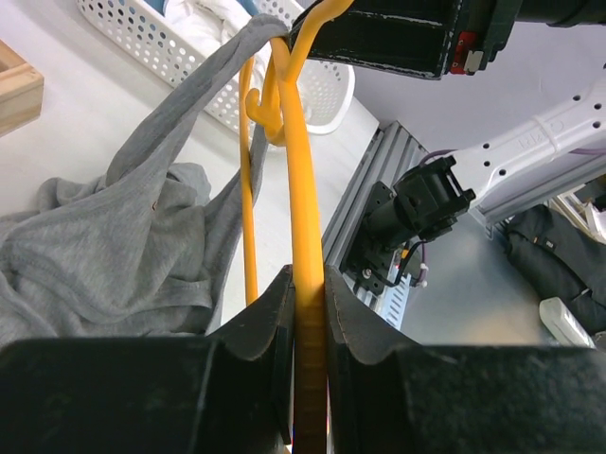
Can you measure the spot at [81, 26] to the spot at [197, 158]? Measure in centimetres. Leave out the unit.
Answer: 19.0
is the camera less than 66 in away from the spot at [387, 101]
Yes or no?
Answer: Yes
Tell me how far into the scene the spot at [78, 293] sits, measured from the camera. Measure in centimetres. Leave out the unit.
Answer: 22.2
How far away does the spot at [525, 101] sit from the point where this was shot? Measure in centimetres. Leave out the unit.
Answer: 62.9
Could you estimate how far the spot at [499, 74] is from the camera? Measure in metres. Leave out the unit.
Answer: 0.615
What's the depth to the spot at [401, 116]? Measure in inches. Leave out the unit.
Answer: 29.0
